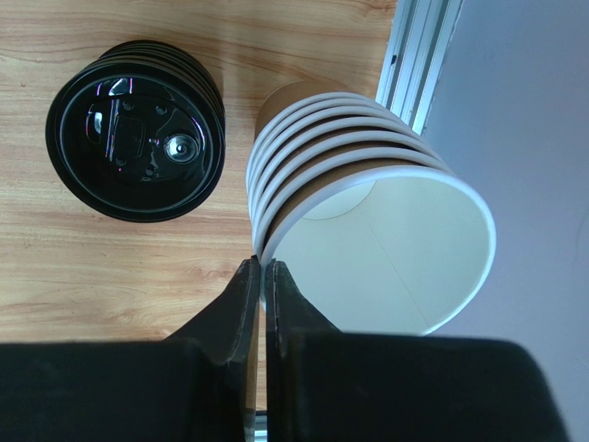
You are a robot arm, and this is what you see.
[request] For the point at (x=66, y=45) and the point at (x=327, y=303), whose distance to the camera is larger?
[reply] The point at (x=66, y=45).
[request] What's the range from the camera to the point at (x=476, y=34)? Round it. Say it as you would aloud.
[reply] Twenty-nine centimetres.
[request] Give me the depth of the point at (x=277, y=53). Round it. Say it as you would aloud.
[reply] Twenty-six centimetres.
[request] If I'm looking through this camera, how far away is the point at (x=237, y=148)? Round it. Say it as you would aloud.
[reply] Twenty-nine centimetres.
[request] Estimate depth: the point at (x=89, y=256). Round it. Say it as you would aloud.
[reply] Thirty-two centimetres.
[request] How far is the point at (x=5, y=316) from me, looking through this camera? Round it. Say it as you would aloud.
[reply] Thirty-three centimetres.
[request] Distance from the point at (x=5, y=316) to the point at (x=476, y=34)? Round it. Say it as you would aloud.
[reply] Forty-five centimetres.
